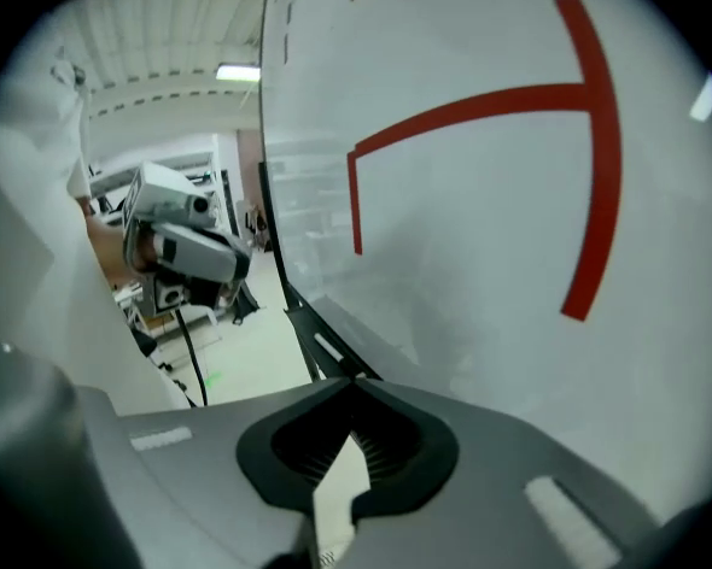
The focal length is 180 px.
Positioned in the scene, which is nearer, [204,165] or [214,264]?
[214,264]

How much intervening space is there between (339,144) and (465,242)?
12.5cm

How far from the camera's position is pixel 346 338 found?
237 mm

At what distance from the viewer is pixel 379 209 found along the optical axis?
0.116 m

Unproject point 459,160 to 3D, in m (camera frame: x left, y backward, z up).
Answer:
(-0.045, -0.064, 0.054)

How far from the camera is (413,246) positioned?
103 millimetres

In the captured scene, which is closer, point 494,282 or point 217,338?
point 494,282

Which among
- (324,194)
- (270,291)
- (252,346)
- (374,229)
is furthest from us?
(270,291)

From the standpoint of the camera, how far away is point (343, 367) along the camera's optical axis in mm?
217

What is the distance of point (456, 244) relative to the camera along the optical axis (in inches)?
3.14

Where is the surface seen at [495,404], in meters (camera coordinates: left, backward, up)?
(-0.081, -0.078, -0.069)

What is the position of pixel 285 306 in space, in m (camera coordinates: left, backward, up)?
(0.764, -1.885, -0.241)

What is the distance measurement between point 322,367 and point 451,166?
237 millimetres

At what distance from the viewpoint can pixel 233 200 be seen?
4131 mm

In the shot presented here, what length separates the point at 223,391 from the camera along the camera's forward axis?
1020 mm

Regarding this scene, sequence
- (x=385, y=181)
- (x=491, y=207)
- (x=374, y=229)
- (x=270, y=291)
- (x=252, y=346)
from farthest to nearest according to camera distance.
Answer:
1. (x=270, y=291)
2. (x=252, y=346)
3. (x=374, y=229)
4. (x=385, y=181)
5. (x=491, y=207)

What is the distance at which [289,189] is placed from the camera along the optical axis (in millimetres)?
263

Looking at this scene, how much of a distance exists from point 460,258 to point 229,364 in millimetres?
1713

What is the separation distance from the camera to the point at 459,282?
0.084m

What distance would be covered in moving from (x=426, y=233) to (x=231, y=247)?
14.7 cm

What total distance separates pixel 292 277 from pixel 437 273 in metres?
0.369

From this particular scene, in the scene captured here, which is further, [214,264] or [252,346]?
[252,346]

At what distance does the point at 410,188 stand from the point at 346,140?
74mm
